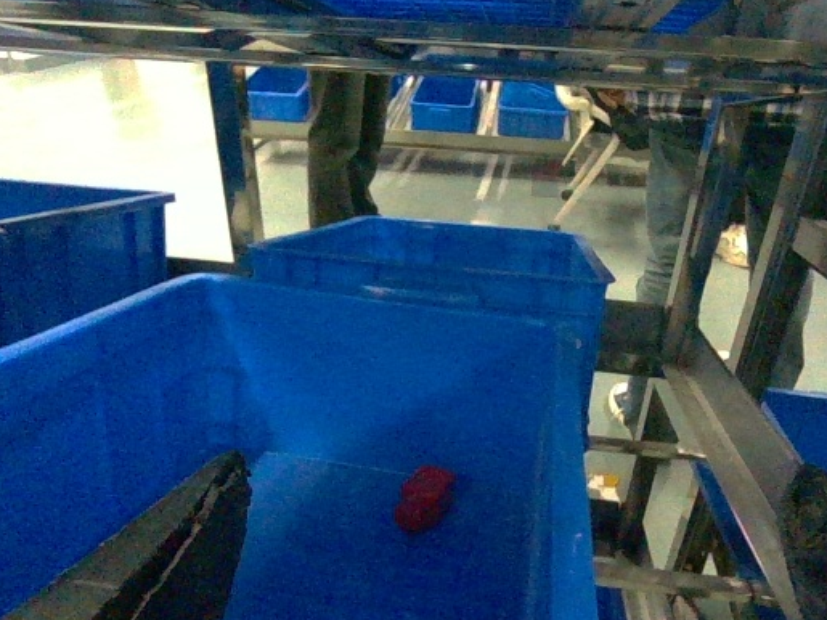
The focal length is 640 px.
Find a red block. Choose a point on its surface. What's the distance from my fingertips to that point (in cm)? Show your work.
Where the fingertips would meet: at (514, 479), depth ≈ 10.1 cm
Red block: at (426, 497), depth ≈ 49.5 cm
Ahead = object depth − fingertip depth = 49.5 − 10.1 = 39.4 cm
Right of the fingertips ≈ -3.2 cm
Down from the fingertips ≈ 10.3 cm
Distance = √(ahead² + right² + down²) = √(39.4² + (-3.2)² + 10.3²) = 40.8 cm
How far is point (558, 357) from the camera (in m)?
0.44
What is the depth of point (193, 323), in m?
0.53
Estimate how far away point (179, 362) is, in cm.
51.5
